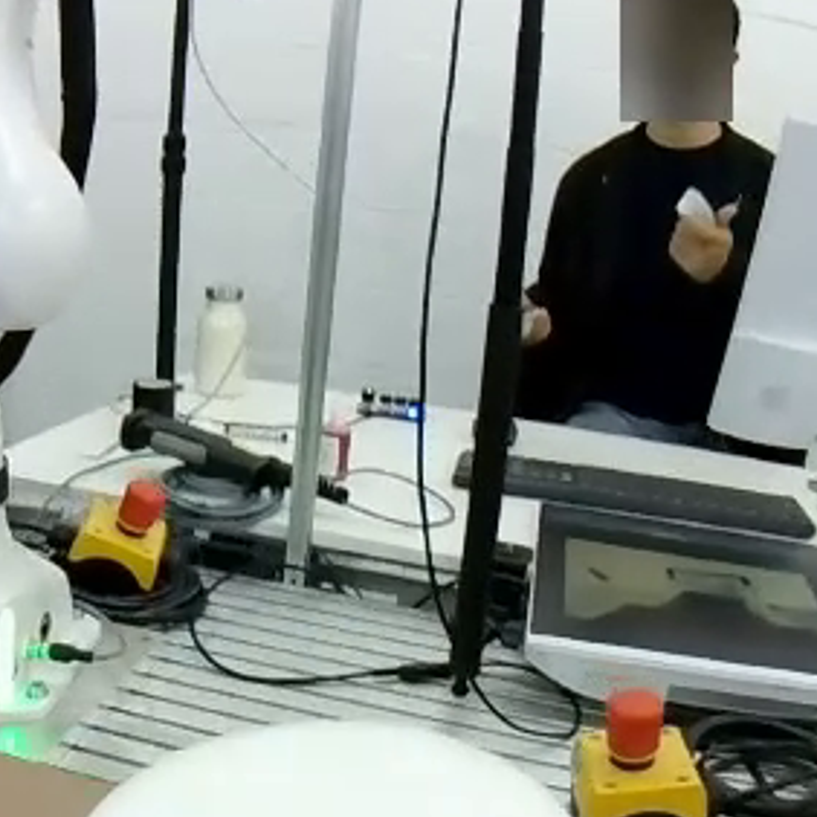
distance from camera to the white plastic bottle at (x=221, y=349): 57.6 inches
